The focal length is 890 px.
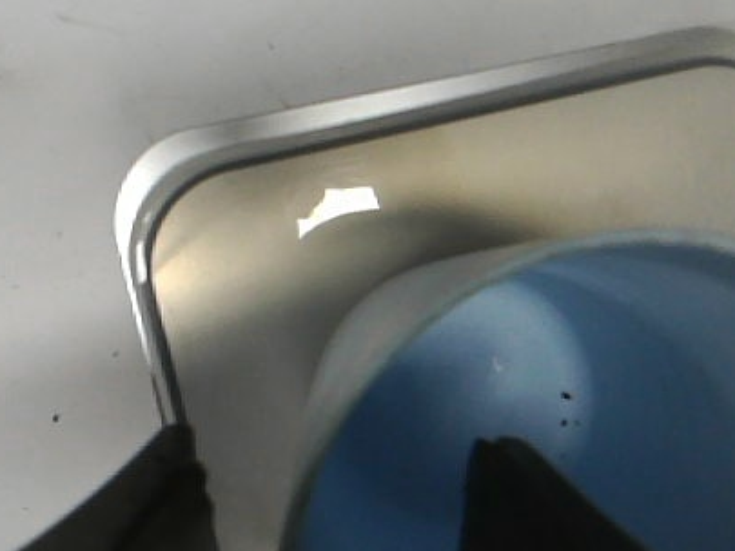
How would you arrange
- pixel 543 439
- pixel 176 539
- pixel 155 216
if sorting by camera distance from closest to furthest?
1. pixel 176 539
2. pixel 155 216
3. pixel 543 439

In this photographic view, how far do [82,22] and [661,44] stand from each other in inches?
4.78

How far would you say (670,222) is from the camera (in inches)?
7.02

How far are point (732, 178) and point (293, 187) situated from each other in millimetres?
88

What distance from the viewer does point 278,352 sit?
16.9 cm

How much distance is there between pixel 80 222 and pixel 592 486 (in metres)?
0.124

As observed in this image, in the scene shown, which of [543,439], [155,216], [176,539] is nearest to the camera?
[176,539]

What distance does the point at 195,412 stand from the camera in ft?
0.555

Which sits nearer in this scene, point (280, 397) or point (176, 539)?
point (176, 539)

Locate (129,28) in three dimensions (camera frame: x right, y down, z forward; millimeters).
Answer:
(-52, -54, 195)

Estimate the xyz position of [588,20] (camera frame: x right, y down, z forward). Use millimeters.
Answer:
(52, -60, 212)

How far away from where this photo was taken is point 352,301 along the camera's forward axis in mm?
170

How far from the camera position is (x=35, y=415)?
19.9cm

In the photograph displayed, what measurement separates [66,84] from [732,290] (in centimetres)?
14.3

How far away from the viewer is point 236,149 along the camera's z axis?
16.6 centimetres

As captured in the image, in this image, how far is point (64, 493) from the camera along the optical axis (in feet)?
0.662

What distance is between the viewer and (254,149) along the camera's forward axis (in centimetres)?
16.6

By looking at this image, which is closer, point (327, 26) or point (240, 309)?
point (240, 309)

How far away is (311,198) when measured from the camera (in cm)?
16.7

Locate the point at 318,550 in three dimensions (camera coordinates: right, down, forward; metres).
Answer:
(-0.009, 0.051, 0.164)

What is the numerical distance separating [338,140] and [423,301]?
0.034m

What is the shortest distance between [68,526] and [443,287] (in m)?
0.091

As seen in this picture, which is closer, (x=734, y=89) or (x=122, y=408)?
(x=734, y=89)
